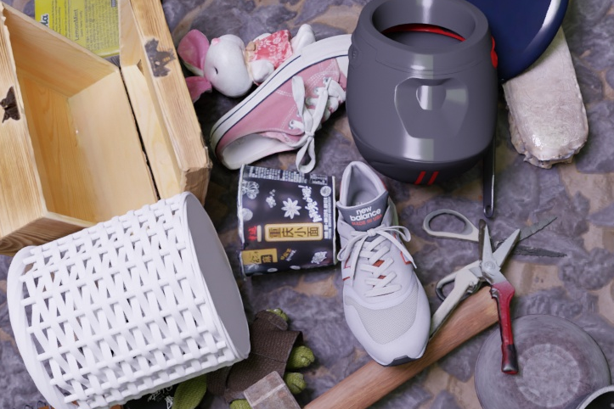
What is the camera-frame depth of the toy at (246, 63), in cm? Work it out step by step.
Edge pixels: (178, 54), (315, 40)
True size across the line of sight ≈ 17.7 cm
Size in pixels = √((315 − 178)² + (54 − 40)²) = 138 px
Focal length ≈ 780 px
Depth = focal length × true size / size in pixels = 780 × 17.7 / 138 = 100.0 cm
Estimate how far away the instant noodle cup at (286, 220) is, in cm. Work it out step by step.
Edge pixels: (249, 164), (249, 276)
True size across the line of sight ≈ 13.0 cm
Size in pixels = 276 − 164 = 112 px
Depth = focal length × true size / size in pixels = 780 × 13.0 / 112 = 90.5 cm
